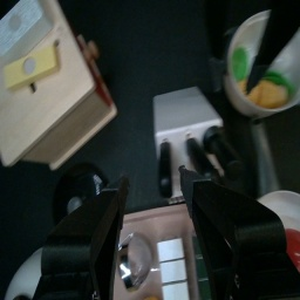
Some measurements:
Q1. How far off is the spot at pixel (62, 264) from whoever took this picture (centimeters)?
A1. 6.8 centimeters

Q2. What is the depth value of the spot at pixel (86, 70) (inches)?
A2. 8.5 inches

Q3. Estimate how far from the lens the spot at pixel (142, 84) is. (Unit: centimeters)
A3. 33.7 centimeters

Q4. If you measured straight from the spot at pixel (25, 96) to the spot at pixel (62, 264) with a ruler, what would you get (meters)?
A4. 0.217 meters

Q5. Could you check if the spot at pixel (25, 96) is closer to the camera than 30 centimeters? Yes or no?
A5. yes

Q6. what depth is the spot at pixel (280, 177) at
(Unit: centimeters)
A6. 29.1 centimeters

